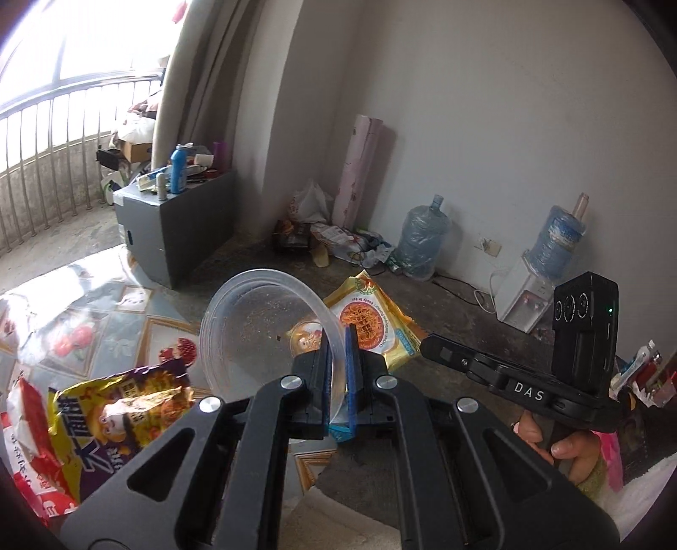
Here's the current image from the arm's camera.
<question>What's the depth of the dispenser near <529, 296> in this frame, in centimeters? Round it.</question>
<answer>122 centimeters.</answer>
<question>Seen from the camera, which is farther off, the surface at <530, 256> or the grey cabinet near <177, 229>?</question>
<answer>The surface at <530, 256>.</answer>
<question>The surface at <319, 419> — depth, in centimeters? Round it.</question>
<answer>6 centimeters.</answer>
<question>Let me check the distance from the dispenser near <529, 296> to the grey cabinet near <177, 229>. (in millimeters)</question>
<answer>1823 millimeters.</answer>
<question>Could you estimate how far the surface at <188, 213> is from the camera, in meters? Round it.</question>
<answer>0.96 meters.</answer>
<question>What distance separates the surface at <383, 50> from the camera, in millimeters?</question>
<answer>1198 millimeters.</answer>
